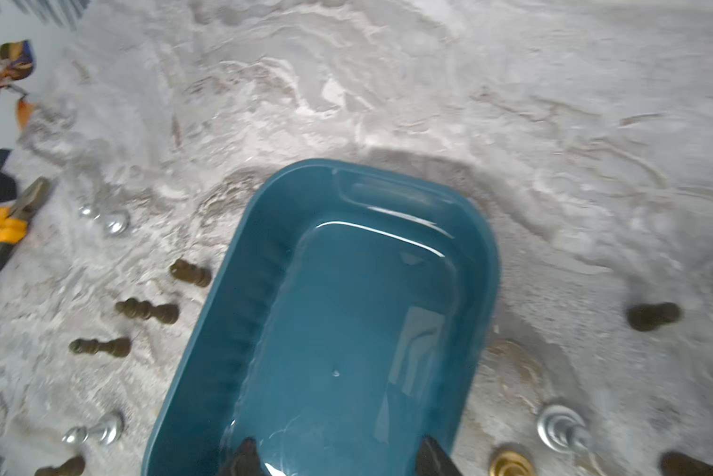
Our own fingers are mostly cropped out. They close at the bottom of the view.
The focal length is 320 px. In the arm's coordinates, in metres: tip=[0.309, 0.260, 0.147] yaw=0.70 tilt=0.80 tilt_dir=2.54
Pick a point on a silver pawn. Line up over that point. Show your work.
Silver pawn: pixel (104, 430)
Where the gripper would land: (394, 414)
Offset right in the image ≈ -0.251 m
Offset up in the image ≈ -0.019 m
Image right, in the arm's axes = (cos(yaw), sin(yaw)) = (cos(0.70), sin(0.70)) = (0.765, 0.644)
Image up, in the arm's axes = (-sin(yaw), cos(yaw)) = (-0.644, 0.765)
Move = offset right × image right + offset up × image up = -0.251 × (0.765, 0.644) + (-0.019) × (-0.644, 0.765) = (-0.180, -0.176) m
New position = tip + move = (0.309, 0.260) + (-0.180, -0.176) = (0.129, 0.084) m
Distance to move = √((-0.180)² + (-0.176)²) = 0.252 m
Lined up before the move (within 0.02 m)? 0.252 ≥ 0.02, so no
